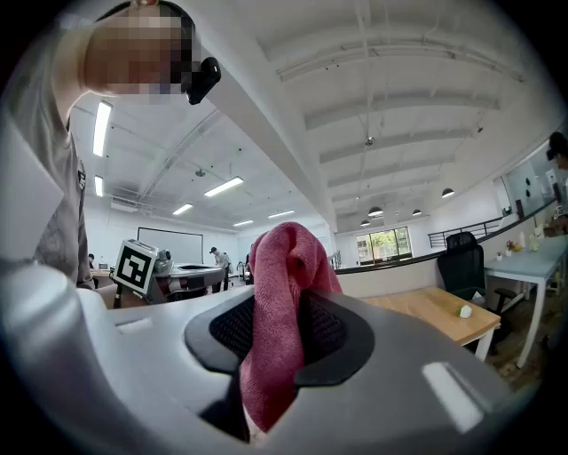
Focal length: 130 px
Prompt: Depth of pixel (x=334, y=183) from the viewer? Round it.
Response: 15ft.

Prompt: Measure how far pixel (x=232, y=154) and pixel (x=334, y=183) are from each other. Round it.
Response: 11ft.

Prompt: Hey, which is nearer the camera, pixel (x=356, y=203) or pixel (x=347, y=294)?
Response: Pixel (x=347, y=294).

Prompt: distance camera pixel (x=358, y=168)
Round it.
Response: 13ft.

